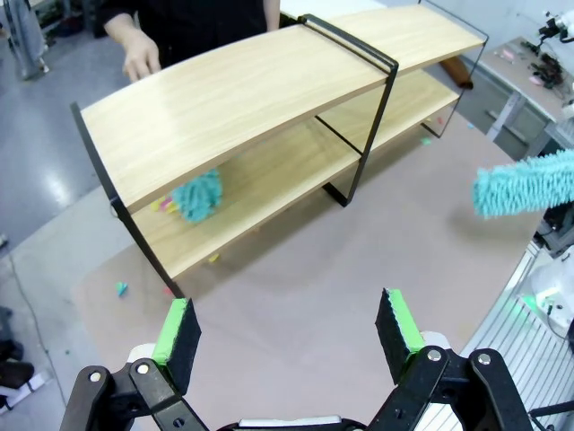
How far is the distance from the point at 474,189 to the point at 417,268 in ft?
0.690

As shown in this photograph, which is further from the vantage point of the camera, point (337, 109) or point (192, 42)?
point (192, 42)

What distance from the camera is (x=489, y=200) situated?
1.919 feet

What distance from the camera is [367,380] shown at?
0.528 m

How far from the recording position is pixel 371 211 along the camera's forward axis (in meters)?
0.720

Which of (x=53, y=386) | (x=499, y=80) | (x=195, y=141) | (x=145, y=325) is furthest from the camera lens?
(x=499, y=80)

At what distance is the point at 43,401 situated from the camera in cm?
106.9

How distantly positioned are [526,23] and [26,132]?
189.41 inches

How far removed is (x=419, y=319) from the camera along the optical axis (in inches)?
23.35

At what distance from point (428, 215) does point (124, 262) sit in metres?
0.689

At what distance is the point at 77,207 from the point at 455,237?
1902mm

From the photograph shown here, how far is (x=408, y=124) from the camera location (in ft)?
2.138

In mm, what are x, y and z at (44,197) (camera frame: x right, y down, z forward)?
(-1564, -150, 1684)

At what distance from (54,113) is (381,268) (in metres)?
2.740

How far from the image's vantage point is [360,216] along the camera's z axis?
0.710m

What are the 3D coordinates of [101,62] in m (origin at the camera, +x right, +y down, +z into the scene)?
(-1.749, -1.487, 2.468)

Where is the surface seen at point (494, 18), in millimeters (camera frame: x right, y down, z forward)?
(2220, -2160, 2489)

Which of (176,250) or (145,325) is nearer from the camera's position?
(176,250)

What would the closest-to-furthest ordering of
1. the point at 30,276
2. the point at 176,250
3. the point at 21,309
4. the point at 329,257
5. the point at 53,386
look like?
the point at 176,250, the point at 329,257, the point at 53,386, the point at 21,309, the point at 30,276

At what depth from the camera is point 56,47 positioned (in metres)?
2.708

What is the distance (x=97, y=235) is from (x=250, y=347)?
4.619ft

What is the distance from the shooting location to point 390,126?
64.4 centimetres

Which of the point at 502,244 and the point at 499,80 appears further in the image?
the point at 499,80
